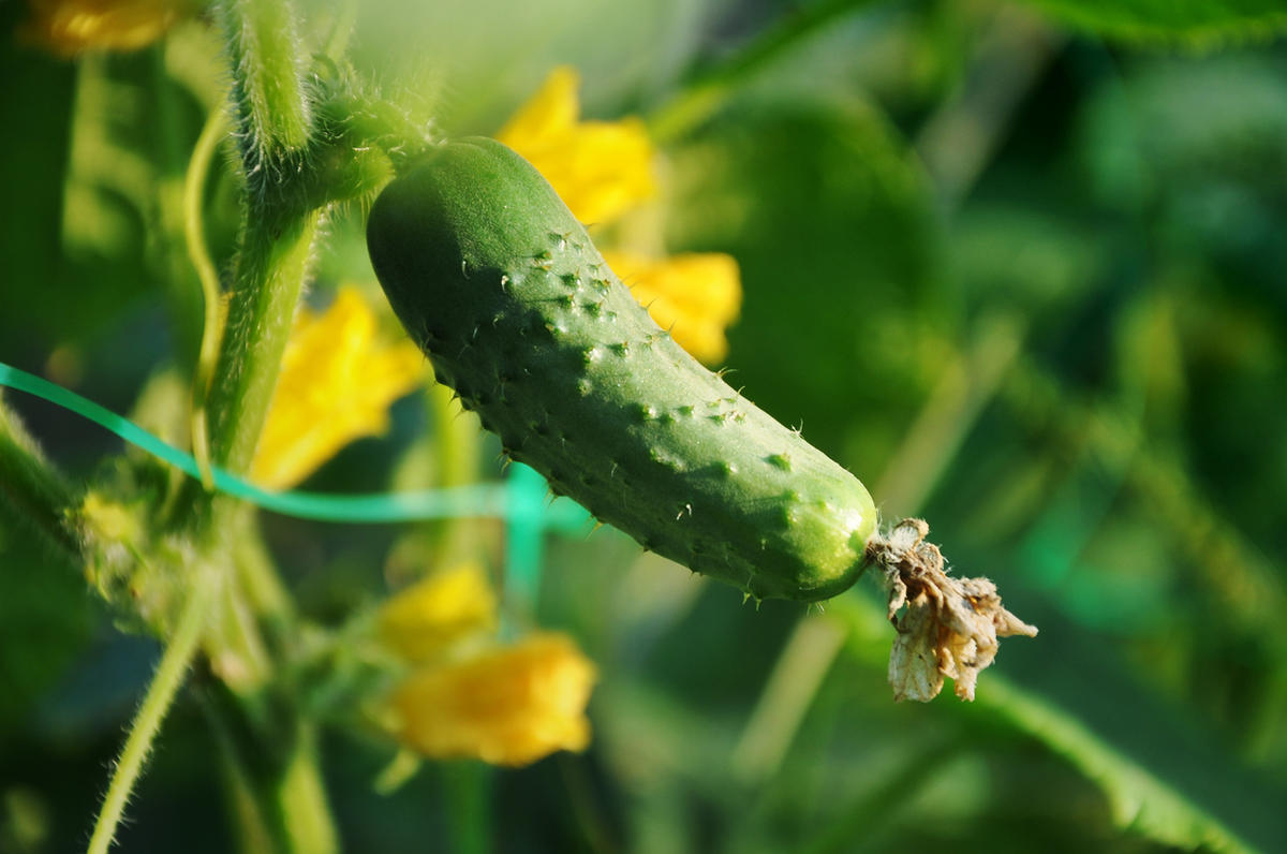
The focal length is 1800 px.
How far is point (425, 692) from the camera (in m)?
0.360
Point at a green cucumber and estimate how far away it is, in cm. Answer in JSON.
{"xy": [603, 381], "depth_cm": 26.6}
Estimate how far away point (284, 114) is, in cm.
27.5
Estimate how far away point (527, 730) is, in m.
0.359
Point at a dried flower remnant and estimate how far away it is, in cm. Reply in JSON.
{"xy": [937, 617], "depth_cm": 26.5}
